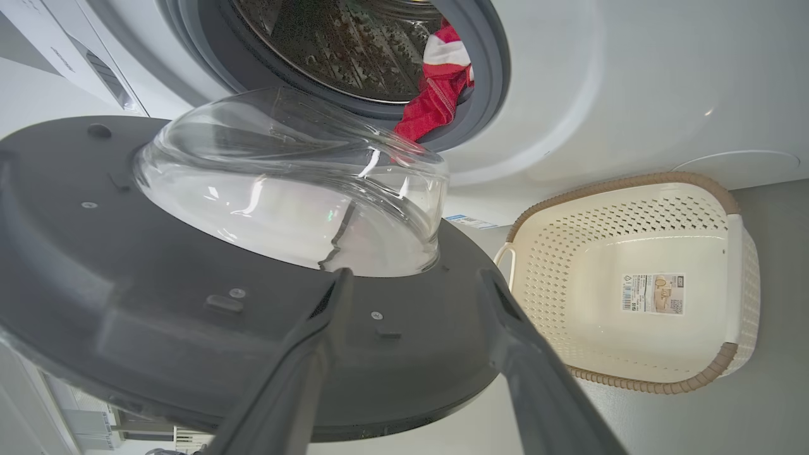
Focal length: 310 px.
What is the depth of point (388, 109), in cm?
49.3
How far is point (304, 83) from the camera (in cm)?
45.5
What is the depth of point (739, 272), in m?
0.246
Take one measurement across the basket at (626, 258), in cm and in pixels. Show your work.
Real size ≈ 25.0 cm
Opposite edges: (594, 185), (685, 391)
Apparent size = √((685 - 594)² + (391 - 185)²) = 225 px
